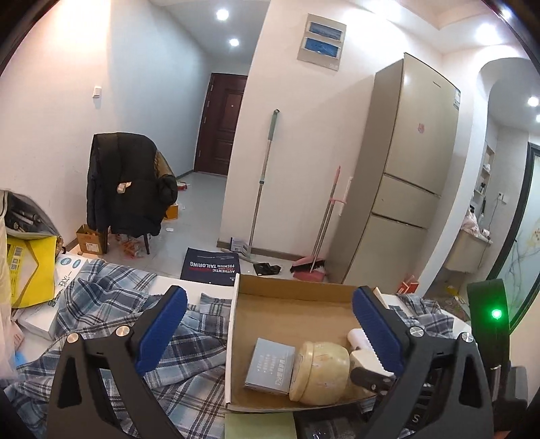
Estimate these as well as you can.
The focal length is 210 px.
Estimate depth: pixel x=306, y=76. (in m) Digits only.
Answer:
1.20
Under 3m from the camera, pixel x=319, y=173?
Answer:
Yes.
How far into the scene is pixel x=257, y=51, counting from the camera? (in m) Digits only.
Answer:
1.12
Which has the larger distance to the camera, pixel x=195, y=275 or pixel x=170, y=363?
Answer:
pixel x=195, y=275
